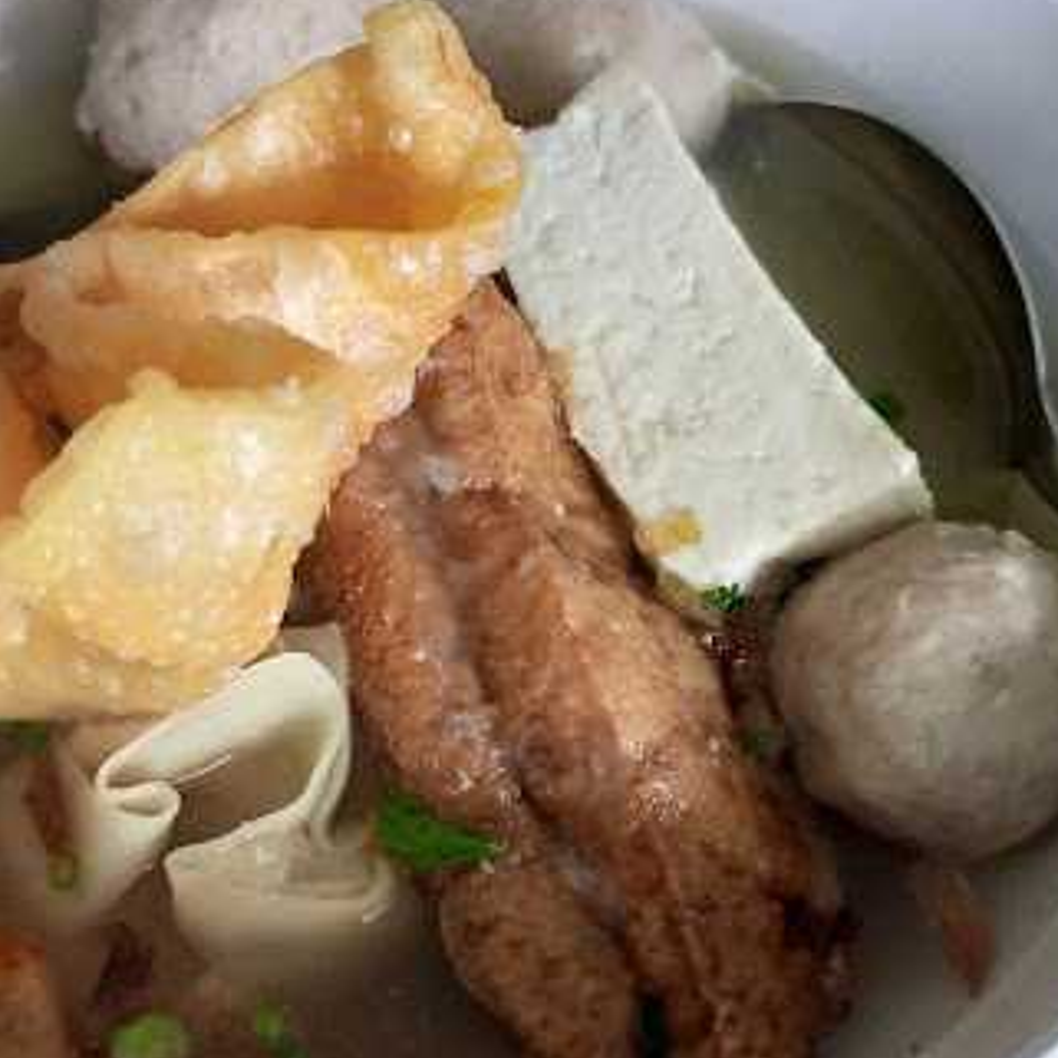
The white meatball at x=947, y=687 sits 12 inches from the camera.
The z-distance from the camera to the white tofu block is 13 inches.
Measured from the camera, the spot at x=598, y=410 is 13 inches away.
